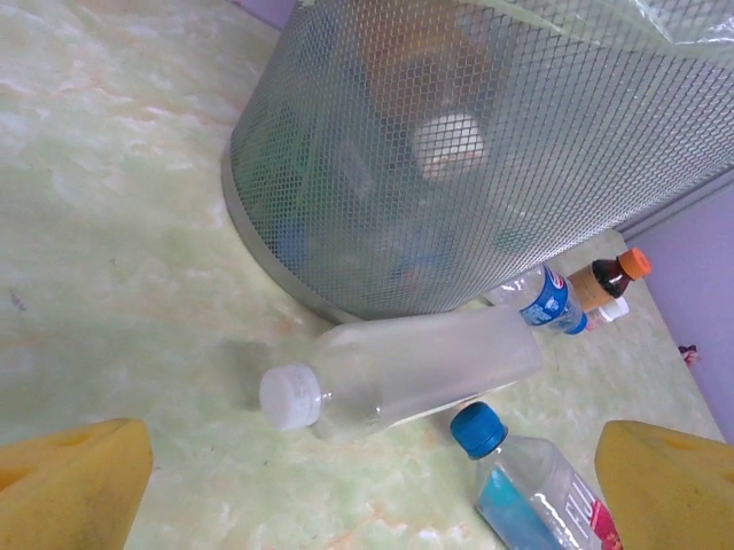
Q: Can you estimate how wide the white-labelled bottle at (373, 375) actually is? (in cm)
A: 5.5 cm.
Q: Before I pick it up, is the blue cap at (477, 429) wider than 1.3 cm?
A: Yes.
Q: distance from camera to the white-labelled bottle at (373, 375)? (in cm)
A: 23.2 cm.
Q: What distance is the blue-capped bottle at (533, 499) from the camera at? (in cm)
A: 26.3 cm.
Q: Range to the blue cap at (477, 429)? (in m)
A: 0.277 m.
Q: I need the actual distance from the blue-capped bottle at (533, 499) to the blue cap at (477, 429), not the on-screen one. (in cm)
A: 4.9 cm.
